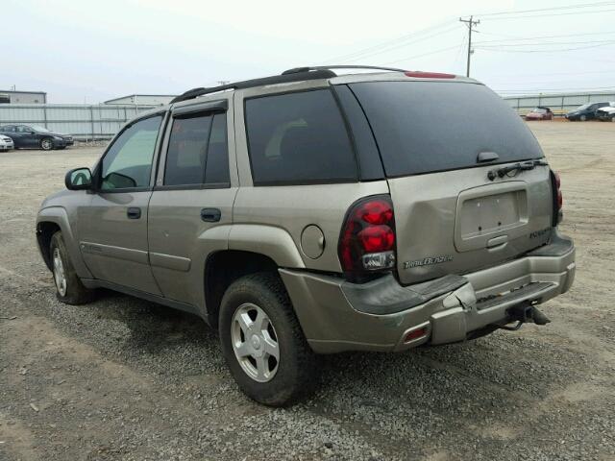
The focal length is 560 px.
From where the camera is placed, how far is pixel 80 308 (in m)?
5.26

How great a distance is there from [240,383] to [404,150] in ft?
5.64

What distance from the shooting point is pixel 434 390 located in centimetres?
345

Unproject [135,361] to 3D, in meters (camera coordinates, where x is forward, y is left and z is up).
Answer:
(4.04, 1.24, -0.95)

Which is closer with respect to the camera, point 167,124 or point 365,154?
point 365,154

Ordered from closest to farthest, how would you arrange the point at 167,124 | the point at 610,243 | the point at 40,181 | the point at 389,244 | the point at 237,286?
the point at 389,244
the point at 237,286
the point at 167,124
the point at 610,243
the point at 40,181

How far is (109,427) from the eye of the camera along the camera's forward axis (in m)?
3.17

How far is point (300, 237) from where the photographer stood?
2.88 metres

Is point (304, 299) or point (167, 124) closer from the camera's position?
point (304, 299)

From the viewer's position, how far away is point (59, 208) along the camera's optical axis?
5.10 m

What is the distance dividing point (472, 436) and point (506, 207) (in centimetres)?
128

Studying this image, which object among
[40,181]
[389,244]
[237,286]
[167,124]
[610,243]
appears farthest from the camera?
[40,181]

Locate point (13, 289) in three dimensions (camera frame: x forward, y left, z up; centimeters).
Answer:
(582, 305, -61)

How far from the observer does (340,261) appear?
2.72m

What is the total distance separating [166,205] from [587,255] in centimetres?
496

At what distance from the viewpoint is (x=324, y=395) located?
3439mm

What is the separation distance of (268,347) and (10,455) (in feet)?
4.78

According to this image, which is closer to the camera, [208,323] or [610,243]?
[208,323]

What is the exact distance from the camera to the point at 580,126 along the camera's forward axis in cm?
3438

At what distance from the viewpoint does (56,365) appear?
13.1 feet

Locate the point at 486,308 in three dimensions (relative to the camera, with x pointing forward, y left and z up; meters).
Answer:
(2.91, -0.93, -0.41)

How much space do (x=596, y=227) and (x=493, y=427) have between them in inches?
234

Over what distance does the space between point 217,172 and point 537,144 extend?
2075 mm
